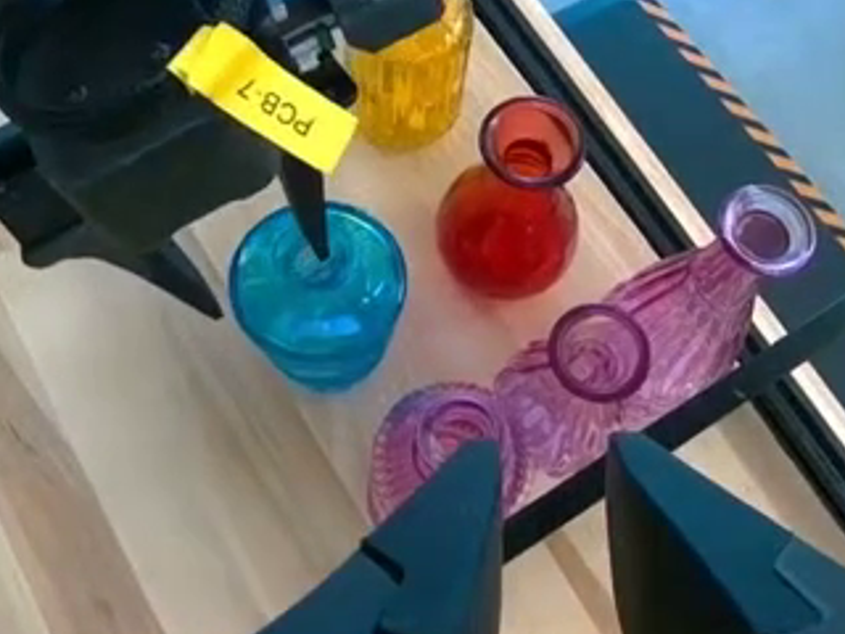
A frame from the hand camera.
If the red vase seen at (505, 207) and the pink ribbed vase seen at (687, 299) got mixed up and traded places, where would the red vase seen at (505, 207) sit relative to the pink ribbed vase seen at (687, 299) afterward, left or right?
[A] left
[B] right
Answer: B
Which direction, right or left, would a camera pan that heads away from the pink ribbed vase seen at (687, 299)?
[A] left
[B] right
Answer: A
